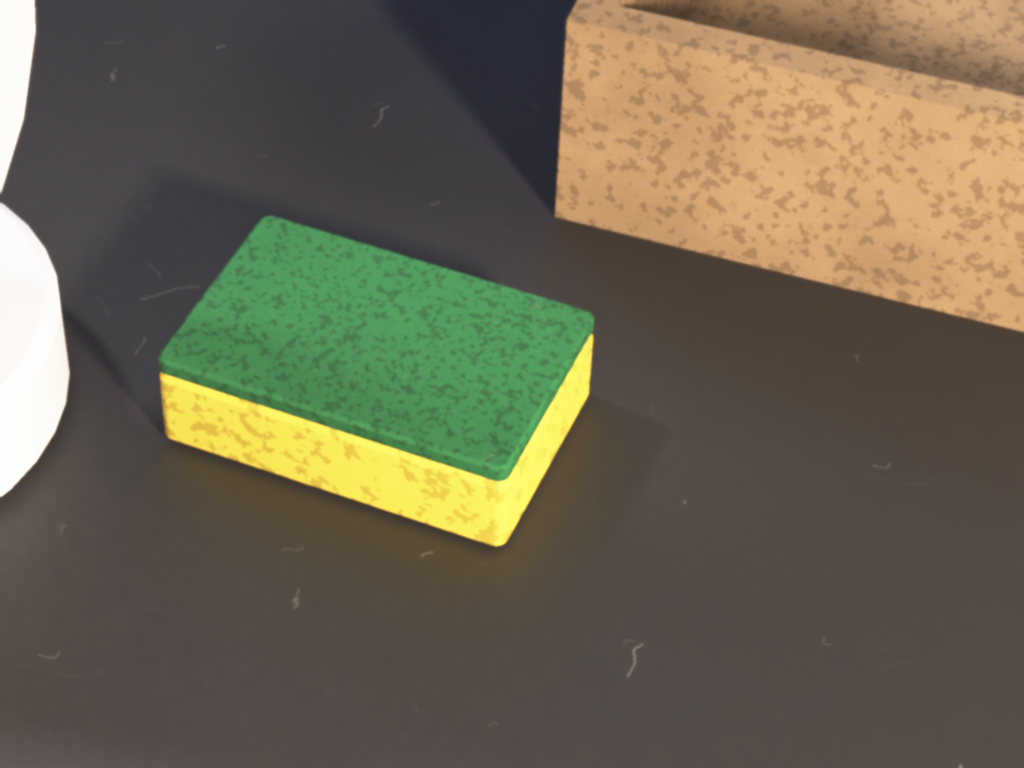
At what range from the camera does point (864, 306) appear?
72.5cm

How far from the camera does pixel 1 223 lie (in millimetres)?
686

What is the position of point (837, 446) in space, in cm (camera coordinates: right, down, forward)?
(9.2, 1.8, 68.3)

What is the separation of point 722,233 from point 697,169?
2.4cm

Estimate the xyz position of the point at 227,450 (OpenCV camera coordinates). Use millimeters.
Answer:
(-79, 18, 667)

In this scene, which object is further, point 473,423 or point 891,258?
point 891,258

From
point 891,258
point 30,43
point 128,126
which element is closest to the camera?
point 30,43

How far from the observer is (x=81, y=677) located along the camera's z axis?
24.24 inches

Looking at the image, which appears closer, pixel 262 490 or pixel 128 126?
pixel 262 490

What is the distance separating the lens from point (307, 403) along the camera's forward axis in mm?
643

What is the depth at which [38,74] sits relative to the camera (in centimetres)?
79.2

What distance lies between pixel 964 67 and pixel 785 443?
0.620 feet

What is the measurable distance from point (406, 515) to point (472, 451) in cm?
3.4

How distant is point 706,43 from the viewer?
0.691m

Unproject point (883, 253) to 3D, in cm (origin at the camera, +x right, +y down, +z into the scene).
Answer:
(11.0, -3.9, 71.7)

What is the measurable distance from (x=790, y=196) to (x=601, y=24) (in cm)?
7.6

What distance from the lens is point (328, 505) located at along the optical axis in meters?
0.661

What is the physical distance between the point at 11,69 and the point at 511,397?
156 millimetres

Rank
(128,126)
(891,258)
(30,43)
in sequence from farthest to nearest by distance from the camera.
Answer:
(128,126)
(891,258)
(30,43)

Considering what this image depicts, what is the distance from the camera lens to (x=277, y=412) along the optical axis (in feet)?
2.133

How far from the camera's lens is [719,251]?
0.738m

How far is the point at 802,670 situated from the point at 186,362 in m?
0.184
